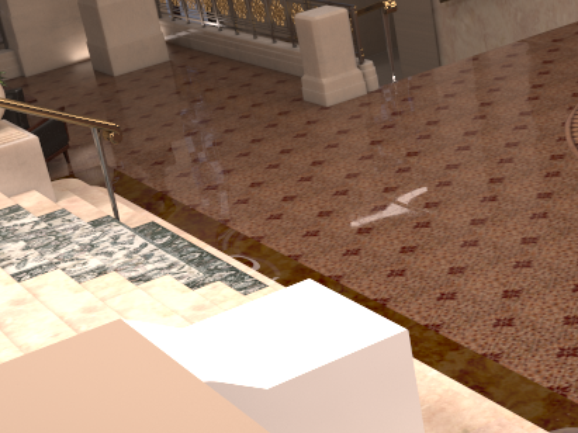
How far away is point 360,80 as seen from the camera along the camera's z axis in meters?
11.8

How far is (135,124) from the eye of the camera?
12.3 m

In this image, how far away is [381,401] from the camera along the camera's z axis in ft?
16.6

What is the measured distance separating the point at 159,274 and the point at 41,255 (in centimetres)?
67

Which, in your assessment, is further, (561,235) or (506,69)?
(506,69)

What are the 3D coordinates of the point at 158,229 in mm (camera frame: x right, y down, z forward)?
(-918, 102, 8819)

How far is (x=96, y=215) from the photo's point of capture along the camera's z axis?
8.88 meters

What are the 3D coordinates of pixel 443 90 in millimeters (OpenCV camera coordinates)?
(1412, -1134, 11427)

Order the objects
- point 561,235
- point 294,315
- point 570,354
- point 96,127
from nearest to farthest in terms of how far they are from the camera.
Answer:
point 294,315
point 570,354
point 561,235
point 96,127

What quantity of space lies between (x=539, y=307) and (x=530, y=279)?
1.32 ft

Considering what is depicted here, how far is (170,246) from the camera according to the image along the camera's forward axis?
27.7 feet

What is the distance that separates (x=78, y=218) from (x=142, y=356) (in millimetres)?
3630

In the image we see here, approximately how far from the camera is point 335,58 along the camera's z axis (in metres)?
11.6

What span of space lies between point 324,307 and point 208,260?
275 cm

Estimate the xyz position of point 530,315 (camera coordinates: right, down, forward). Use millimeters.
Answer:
(1338, 547, 6789)

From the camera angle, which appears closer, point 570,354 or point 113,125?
point 570,354

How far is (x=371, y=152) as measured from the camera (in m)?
10.1

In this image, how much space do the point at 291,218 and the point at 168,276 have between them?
2.02m

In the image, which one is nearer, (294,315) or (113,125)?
(294,315)

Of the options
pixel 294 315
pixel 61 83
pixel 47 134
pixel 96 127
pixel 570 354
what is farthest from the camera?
pixel 61 83

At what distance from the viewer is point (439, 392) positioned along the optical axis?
19.2 feet

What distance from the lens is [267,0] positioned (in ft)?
43.5

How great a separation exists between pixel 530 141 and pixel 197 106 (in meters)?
4.06
